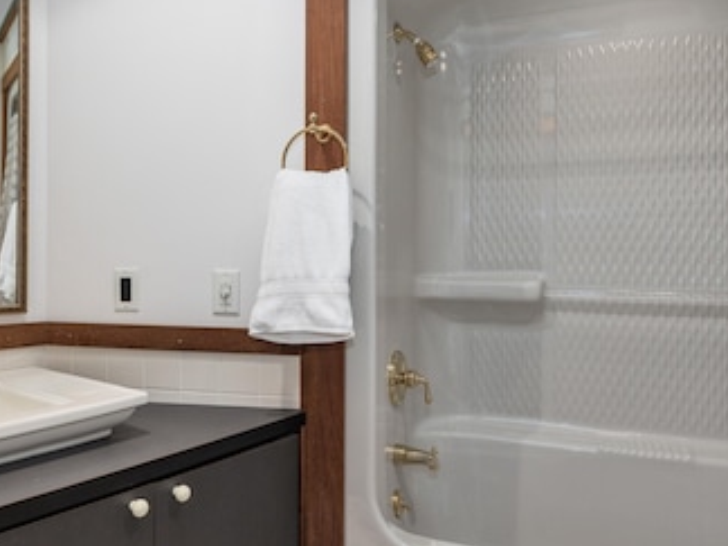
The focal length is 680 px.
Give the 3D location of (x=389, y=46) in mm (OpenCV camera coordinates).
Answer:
(61, -584, 1767)

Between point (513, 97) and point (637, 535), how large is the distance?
1360 millimetres

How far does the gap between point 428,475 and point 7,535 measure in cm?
117

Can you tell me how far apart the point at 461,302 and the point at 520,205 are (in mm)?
357

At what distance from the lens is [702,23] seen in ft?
6.62

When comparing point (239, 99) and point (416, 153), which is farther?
point (416, 153)

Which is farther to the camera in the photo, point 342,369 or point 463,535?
point 463,535

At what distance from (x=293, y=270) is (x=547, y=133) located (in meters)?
1.08

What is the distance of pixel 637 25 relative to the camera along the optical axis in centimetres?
207

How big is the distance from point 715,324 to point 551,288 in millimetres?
454

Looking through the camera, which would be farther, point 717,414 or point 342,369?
point 717,414

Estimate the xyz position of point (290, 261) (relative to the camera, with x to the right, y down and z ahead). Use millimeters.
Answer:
(-168, -25, 1527)

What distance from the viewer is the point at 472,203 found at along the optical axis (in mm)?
2245

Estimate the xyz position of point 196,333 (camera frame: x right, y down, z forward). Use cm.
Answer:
(-44, 16, 174)

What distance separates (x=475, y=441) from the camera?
7.03ft

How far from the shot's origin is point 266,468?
1.55 m

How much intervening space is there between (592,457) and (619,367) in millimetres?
281

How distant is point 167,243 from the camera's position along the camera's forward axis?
1.77m

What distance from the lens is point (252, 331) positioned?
1.54 metres

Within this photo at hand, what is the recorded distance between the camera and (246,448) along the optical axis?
1.50m

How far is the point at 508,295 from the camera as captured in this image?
218cm
